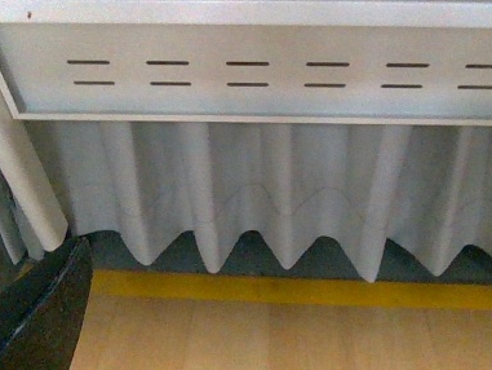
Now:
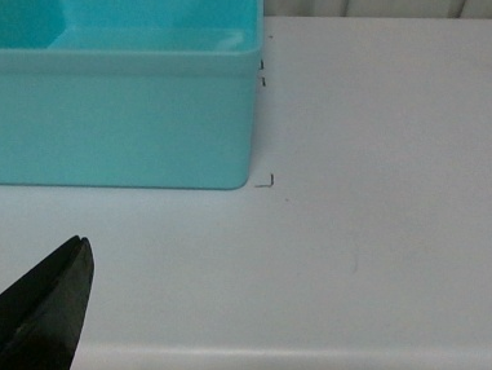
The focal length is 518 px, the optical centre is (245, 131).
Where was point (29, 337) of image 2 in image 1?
on the gripper
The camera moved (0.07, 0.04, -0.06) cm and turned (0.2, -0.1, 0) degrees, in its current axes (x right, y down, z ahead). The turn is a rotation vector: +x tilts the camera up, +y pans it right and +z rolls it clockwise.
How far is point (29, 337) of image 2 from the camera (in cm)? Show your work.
In image 1: it moves with the camera, so can't triangulate
Estimated depth ≈ 7.6 cm
